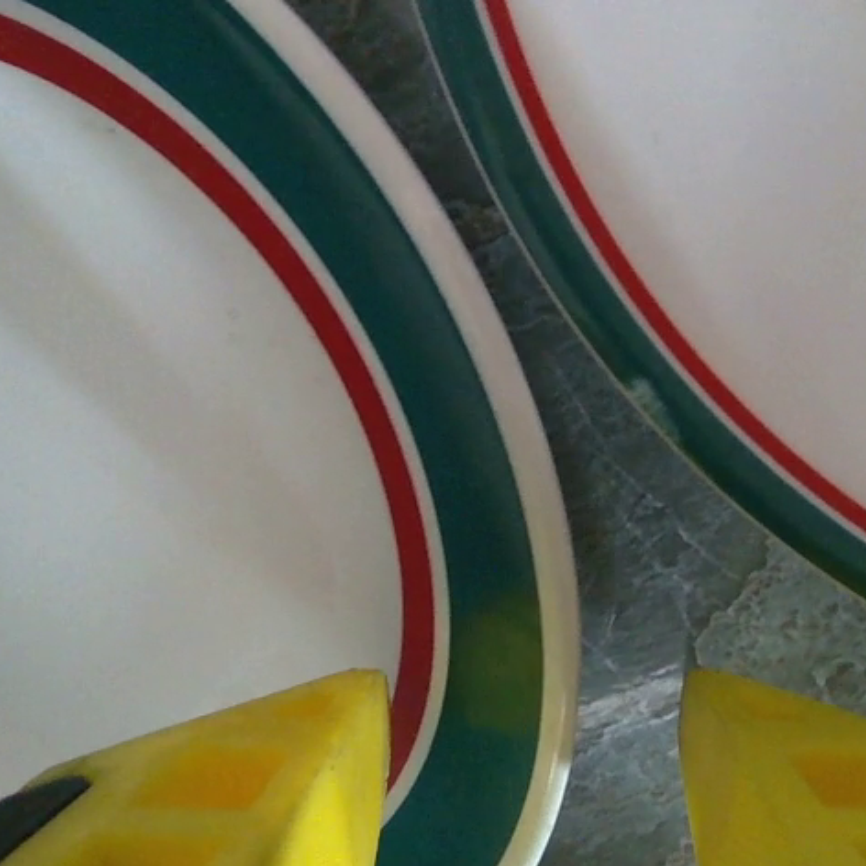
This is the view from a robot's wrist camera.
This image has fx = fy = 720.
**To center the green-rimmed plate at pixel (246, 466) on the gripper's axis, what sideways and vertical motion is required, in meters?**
0.039 m left and 0.026 m up should do it.

